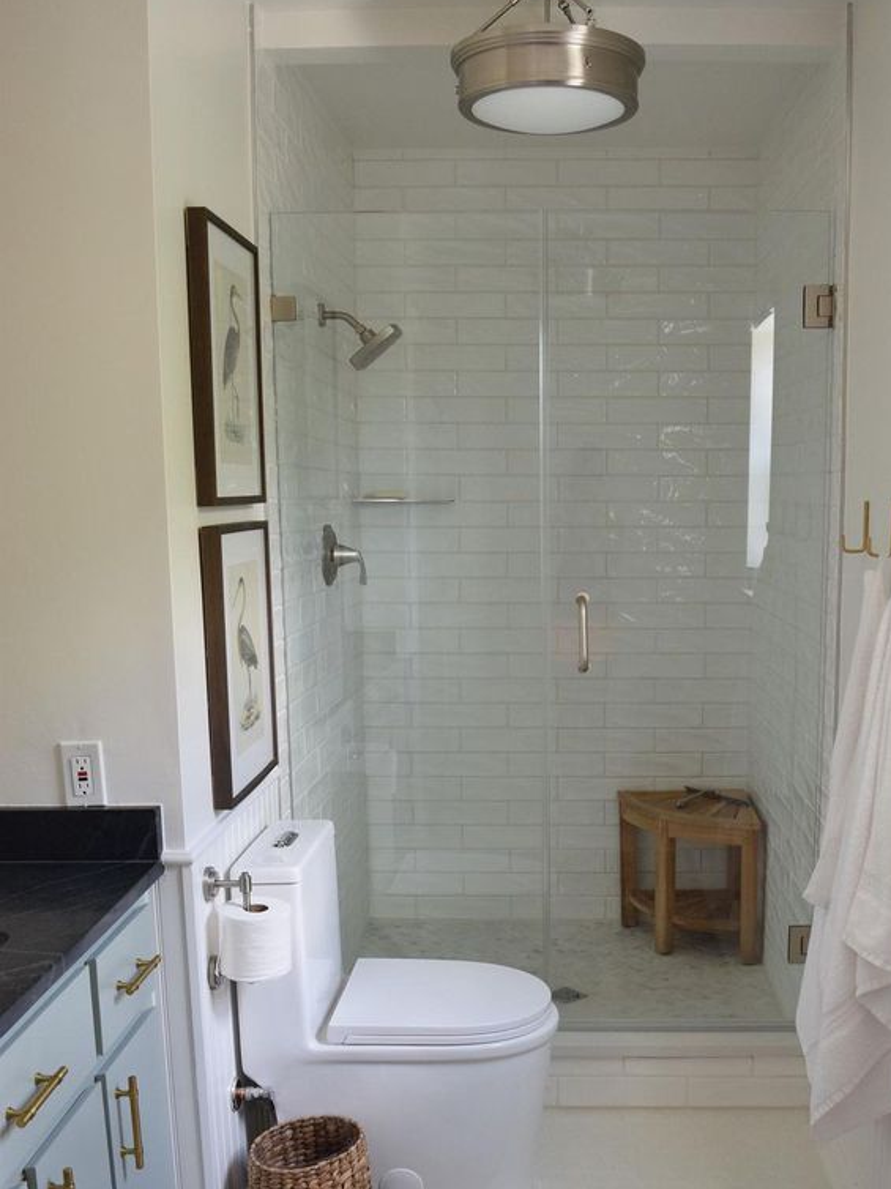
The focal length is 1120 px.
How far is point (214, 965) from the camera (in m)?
2.180
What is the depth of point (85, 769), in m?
2.035
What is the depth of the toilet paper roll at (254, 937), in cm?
215.4
